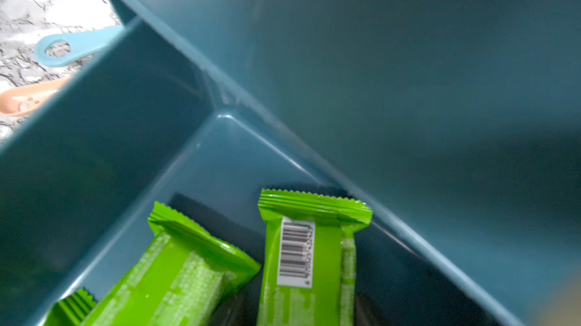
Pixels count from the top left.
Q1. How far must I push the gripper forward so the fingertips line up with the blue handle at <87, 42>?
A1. The approach depth from the fingertips to the blue handle at <87, 42> is about 151 millimetres.

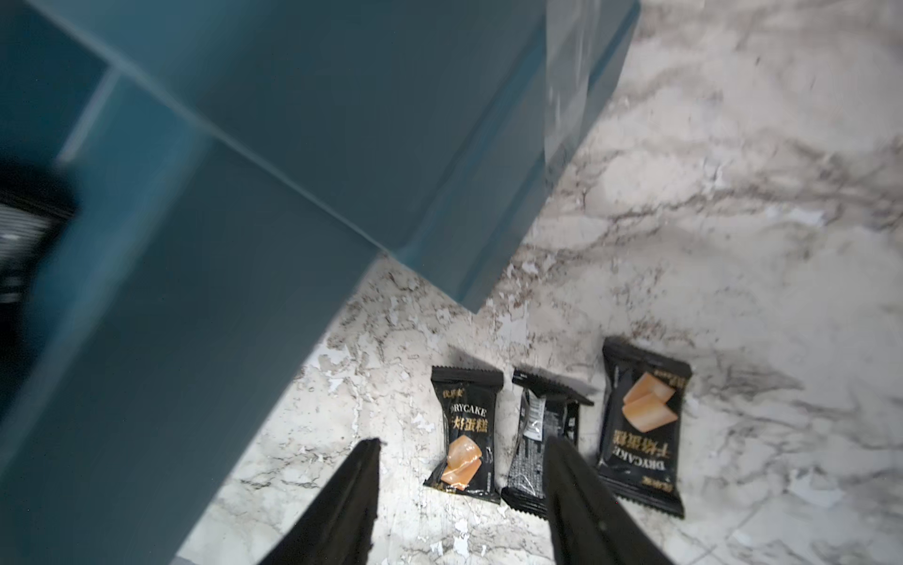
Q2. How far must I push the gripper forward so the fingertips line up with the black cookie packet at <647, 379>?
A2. The approach depth from the fingertips to the black cookie packet at <647, 379> is about 91 millimetres.

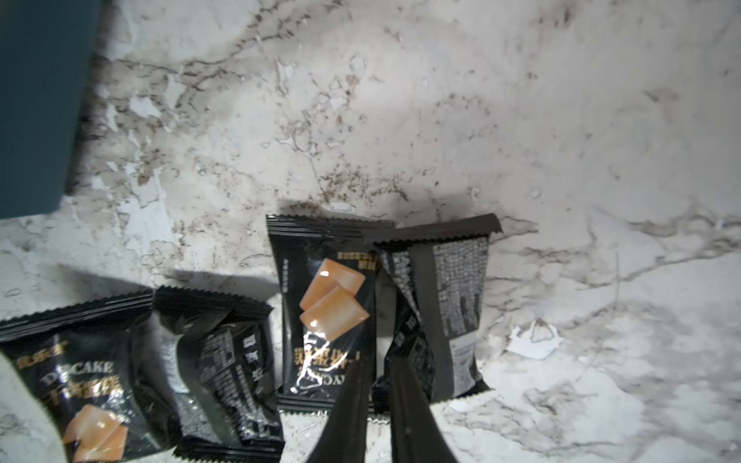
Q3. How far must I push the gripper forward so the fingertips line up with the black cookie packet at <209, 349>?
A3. The approach depth from the fingertips to the black cookie packet at <209, 349> is about 10 millimetres.

